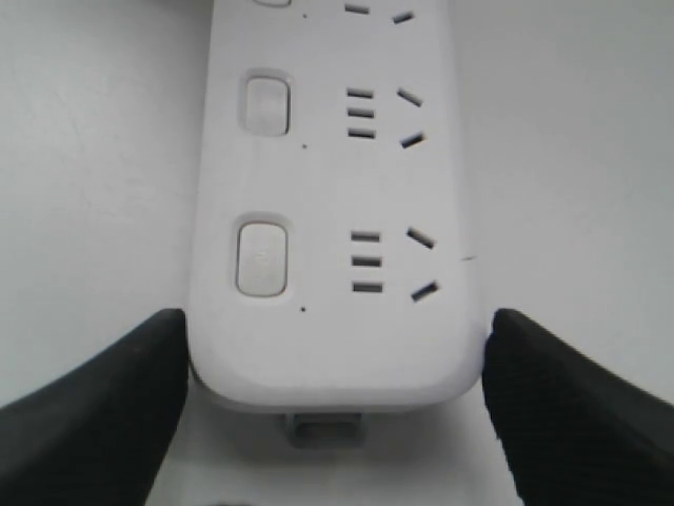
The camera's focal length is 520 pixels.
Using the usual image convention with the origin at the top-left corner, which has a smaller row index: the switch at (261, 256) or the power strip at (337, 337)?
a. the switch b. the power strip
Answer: a. the switch
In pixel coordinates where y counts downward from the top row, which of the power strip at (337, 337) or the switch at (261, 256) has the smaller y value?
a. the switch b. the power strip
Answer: a. the switch
